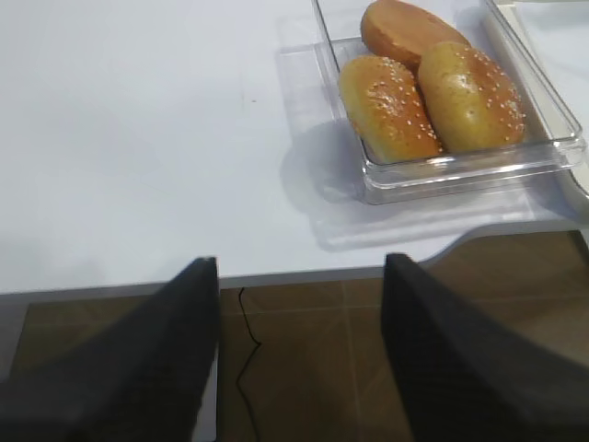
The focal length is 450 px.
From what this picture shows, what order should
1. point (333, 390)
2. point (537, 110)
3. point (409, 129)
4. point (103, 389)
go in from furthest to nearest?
point (333, 390) → point (537, 110) → point (409, 129) → point (103, 389)

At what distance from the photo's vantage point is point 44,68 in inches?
15.82

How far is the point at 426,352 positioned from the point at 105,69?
0.395 m

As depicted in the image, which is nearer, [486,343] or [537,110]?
[486,343]

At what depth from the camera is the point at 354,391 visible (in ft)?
3.327

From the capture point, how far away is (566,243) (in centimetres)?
120.7

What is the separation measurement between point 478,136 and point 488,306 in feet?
3.120

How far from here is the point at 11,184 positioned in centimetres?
33.5

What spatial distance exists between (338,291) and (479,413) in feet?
3.617

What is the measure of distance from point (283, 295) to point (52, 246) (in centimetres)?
87.3

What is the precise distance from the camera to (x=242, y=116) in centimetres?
36.9

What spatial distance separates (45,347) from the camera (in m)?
1.086

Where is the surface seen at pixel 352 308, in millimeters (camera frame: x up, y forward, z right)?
(-270, 1120, 142)

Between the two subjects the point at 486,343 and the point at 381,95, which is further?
the point at 381,95

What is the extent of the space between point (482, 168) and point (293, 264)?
0.134 meters

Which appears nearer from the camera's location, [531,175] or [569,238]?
[531,175]

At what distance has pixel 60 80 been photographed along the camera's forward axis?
394 millimetres

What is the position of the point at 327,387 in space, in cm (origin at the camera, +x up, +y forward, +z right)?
(-42.1, 102.0, 7.1)

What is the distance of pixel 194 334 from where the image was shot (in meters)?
0.096

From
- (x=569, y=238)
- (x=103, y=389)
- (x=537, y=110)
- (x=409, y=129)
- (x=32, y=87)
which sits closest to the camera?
(x=103, y=389)

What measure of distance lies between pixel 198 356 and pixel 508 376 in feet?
0.208

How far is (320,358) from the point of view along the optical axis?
105.3cm

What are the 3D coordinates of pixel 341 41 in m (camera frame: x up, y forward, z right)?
(0.146, 0.417, 0.043)
